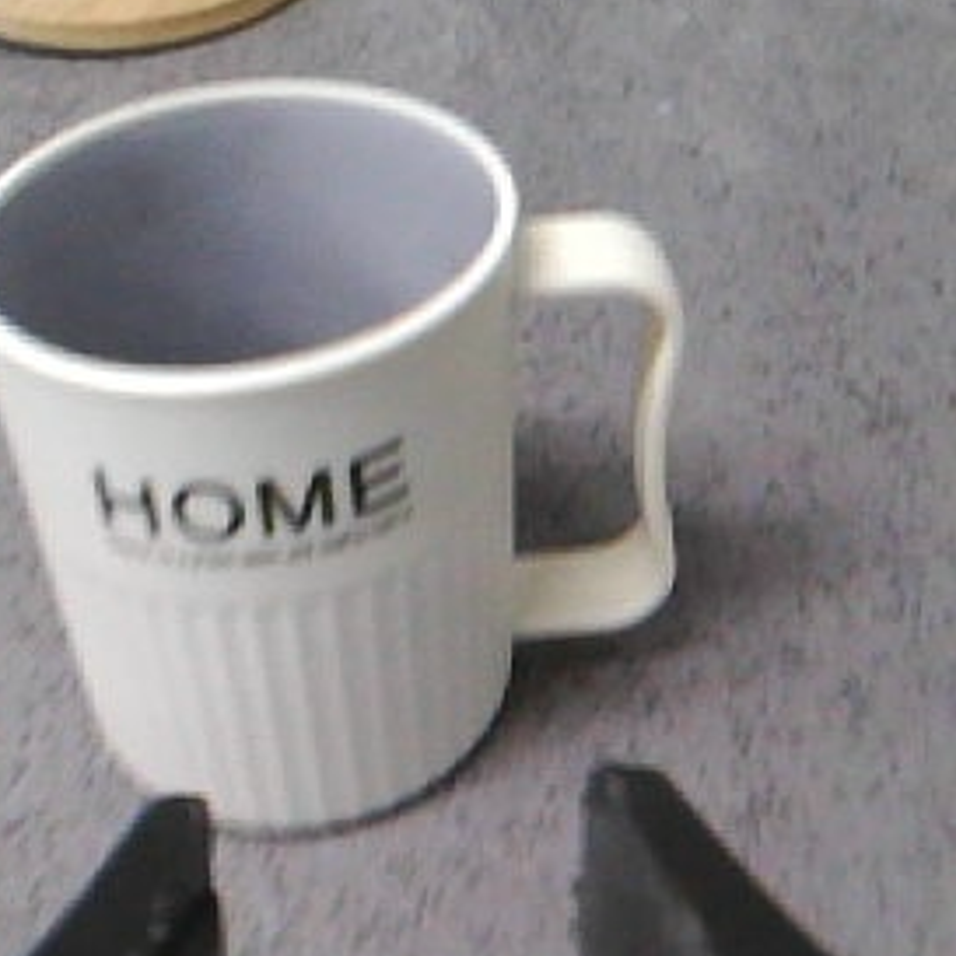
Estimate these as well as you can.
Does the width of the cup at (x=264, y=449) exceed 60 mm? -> Yes
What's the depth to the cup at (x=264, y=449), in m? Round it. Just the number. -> 0.22
